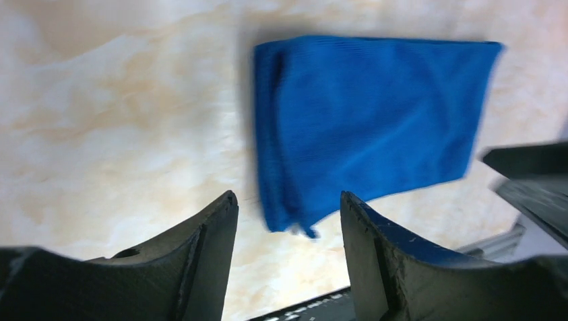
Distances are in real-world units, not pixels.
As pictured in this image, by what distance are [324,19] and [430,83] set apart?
0.143 m

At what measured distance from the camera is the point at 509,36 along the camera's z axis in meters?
0.339

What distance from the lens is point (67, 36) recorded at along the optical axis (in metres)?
0.140

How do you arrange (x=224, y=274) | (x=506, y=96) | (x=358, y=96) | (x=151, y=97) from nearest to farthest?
(x=224, y=274)
(x=151, y=97)
(x=358, y=96)
(x=506, y=96)

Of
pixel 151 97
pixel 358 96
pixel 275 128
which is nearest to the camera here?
pixel 151 97

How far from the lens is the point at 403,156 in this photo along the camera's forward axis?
0.996ft

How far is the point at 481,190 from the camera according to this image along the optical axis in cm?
46.2

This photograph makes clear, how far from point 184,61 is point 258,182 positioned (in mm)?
103

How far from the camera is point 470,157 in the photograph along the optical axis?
0.363 m

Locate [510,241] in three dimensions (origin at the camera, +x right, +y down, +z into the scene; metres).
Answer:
(0.524, 0.189, 0.657)

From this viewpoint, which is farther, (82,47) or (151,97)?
(151,97)

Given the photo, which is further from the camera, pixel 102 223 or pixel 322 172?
pixel 322 172

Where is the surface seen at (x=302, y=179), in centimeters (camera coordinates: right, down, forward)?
(1.5, 1.6, 24.2)

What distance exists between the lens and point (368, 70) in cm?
23.7

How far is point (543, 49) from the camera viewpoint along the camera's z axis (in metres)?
0.395

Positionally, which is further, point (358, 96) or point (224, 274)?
point (358, 96)

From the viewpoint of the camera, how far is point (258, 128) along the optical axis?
0.207 meters

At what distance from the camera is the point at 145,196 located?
0.617 ft

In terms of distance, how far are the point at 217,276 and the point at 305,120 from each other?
14.1 cm

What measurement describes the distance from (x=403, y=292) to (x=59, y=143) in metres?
0.175

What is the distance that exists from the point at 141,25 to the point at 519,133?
21.63 inches

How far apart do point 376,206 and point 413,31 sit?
18.3 cm

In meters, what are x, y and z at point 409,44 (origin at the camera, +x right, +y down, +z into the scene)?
(0.108, -0.100, 0.245)
